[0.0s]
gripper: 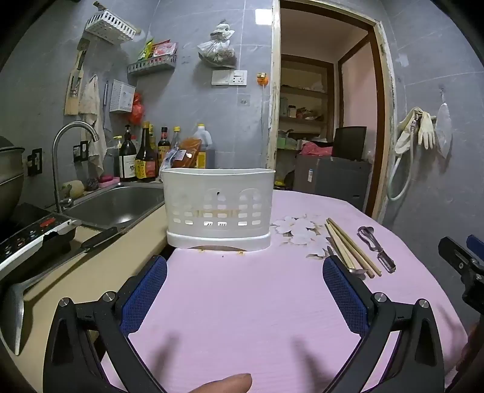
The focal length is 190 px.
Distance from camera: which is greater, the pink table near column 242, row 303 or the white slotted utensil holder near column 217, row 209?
The white slotted utensil holder.
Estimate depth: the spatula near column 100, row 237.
24.4 cm.
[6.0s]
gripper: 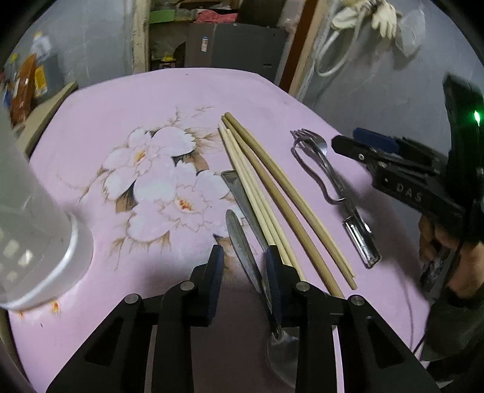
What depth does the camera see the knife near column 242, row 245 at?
13.1 cm.
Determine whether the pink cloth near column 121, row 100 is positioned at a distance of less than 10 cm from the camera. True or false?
False.
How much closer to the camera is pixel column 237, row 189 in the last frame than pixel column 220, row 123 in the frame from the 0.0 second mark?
67.7 cm.
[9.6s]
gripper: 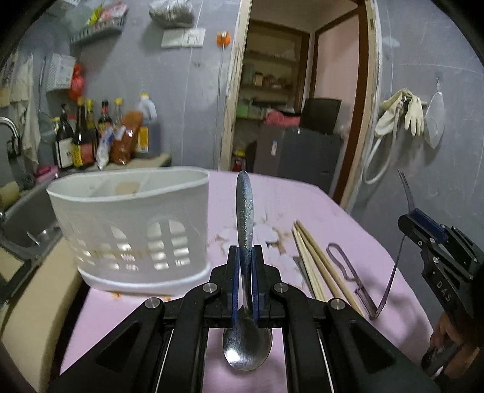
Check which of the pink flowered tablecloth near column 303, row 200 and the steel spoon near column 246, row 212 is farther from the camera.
The pink flowered tablecloth.
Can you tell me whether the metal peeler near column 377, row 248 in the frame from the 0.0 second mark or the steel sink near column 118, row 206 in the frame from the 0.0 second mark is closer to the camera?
The metal peeler.
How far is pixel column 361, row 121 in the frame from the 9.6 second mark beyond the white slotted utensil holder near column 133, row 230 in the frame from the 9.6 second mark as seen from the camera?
65.3 cm.
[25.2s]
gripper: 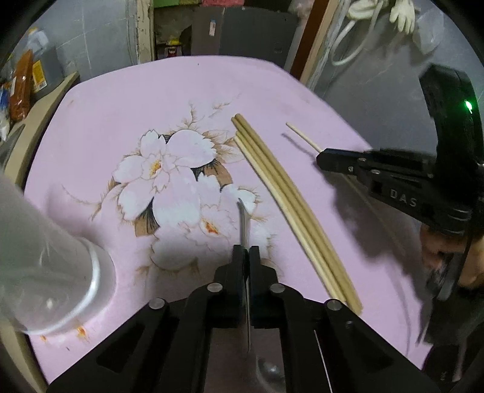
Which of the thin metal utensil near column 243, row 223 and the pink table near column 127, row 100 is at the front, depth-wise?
The thin metal utensil.
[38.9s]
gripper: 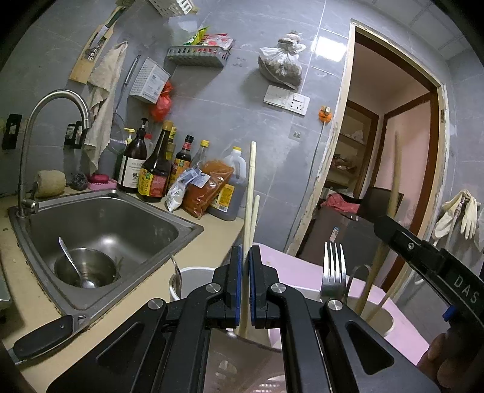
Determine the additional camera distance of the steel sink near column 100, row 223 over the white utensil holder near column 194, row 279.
33.0 cm.
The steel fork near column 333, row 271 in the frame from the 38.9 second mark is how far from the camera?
14.7 cm.
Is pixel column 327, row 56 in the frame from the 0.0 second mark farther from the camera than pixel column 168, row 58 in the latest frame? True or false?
True.
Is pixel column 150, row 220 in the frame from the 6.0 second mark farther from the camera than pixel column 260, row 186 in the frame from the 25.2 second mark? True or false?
False.
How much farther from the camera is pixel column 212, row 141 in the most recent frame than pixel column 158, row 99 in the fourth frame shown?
51.0 cm.
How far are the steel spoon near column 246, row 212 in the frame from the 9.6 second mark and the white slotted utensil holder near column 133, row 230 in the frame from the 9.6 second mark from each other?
9.7 cm.
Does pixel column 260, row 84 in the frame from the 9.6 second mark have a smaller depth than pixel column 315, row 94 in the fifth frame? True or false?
False.
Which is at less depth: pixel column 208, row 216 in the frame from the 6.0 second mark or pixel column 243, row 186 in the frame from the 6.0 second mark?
Pixel column 208, row 216 in the frame from the 6.0 second mark.
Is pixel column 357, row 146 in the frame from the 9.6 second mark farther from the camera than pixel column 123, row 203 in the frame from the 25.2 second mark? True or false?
True.
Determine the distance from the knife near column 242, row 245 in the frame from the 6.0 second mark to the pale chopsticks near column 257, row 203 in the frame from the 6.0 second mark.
4.0 cm.
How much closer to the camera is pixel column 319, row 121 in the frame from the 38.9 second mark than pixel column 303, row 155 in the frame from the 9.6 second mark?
54.7 cm.
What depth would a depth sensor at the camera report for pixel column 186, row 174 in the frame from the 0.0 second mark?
26.7 cm.
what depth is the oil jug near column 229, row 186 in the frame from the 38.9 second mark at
61.7 cm.
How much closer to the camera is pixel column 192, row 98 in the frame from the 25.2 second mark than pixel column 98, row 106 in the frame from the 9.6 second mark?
34.0 cm.
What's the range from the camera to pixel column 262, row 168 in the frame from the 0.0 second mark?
90.3 cm.
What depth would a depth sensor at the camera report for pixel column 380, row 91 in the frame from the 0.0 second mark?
76.9 cm.
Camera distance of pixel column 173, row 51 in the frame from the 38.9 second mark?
55.3 cm.
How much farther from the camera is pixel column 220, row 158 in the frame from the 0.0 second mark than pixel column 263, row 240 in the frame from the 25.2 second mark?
75.3 cm.
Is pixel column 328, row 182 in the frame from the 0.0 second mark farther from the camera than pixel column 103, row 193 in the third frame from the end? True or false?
True.
